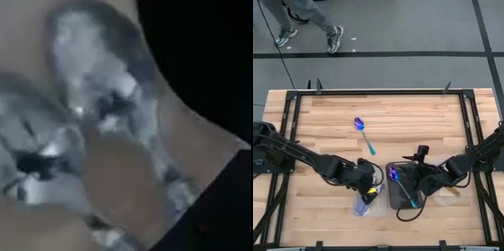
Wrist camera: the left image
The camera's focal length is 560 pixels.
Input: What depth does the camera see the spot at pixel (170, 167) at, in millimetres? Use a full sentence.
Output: The spot at pixel (170, 167) appears at a camera distance of 202 millimetres.
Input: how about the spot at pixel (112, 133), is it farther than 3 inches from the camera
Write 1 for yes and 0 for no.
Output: 1
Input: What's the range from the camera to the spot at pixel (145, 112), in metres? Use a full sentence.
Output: From where the picture was taken, the spot at pixel (145, 112) is about 0.198 metres away.
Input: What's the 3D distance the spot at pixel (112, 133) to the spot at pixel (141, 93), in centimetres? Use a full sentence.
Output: The vector from the spot at pixel (112, 133) to the spot at pixel (141, 93) has a length of 1.7 centimetres.
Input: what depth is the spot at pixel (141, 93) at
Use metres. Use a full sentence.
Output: Measured from the camera, the spot at pixel (141, 93) is 0.196 metres away.
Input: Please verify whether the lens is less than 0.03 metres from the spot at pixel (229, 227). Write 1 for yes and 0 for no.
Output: 0
